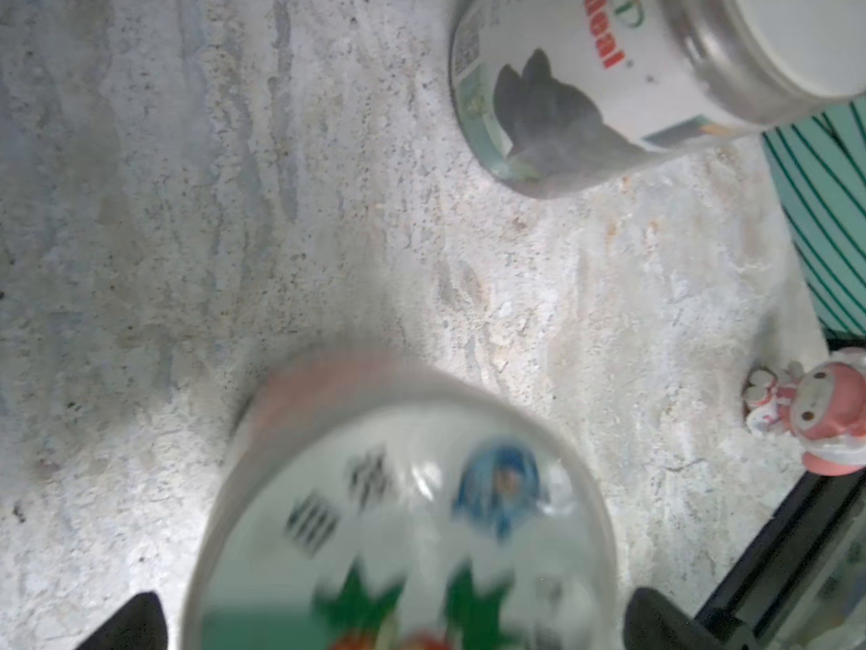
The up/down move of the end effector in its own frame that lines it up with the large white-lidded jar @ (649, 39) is 9.8 cm up.
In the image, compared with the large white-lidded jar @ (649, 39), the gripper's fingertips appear lower.
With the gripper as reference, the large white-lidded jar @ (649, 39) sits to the right.
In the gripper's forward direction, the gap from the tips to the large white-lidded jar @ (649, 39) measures 6.8 cm.
